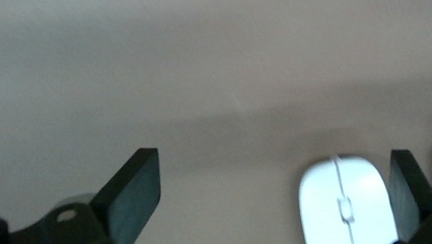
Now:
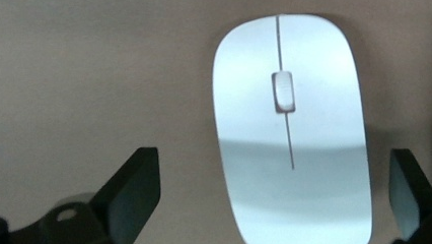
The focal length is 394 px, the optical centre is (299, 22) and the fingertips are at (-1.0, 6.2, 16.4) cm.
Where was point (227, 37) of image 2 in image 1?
[305, 174]
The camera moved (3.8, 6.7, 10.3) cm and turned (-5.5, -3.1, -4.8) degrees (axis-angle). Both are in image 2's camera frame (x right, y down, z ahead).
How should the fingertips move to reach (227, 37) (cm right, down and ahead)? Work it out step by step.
Match in image 1: (305, 174)
Lens distortion: small
With the camera's turn undone = (305, 174) rotated by (5.5, 3.1, 4.8) degrees = (315, 133)
Shift in y = 133 - 37 = 96 px
Pixels from centre = 133 - 22 = 111 px
Depth = (focal length * move down - pixels from centre * move ahead) / shift = (394 * 6.7 - 111 * 10.3) / 96 = (2639.8 - 1143.3) / 96 = 1496.5 / 96 = 15.6 cm
Right of the camera = (x - centre x) * depth / focal length = (227 - 299) * 15.6 / 394 = -2.9 cm
Down from the camera = (y - centre y) * depth / focal length = (37 - 22) * 15.6 / 394 = 0.6 cm
Offset = (right, down, depth) - fingertips = (-2.9, 0.6, 15.6) - (-1.0, 6.2, 16.4) = (-1.9, -5.6, -0.8) cm
Between the fingers? no
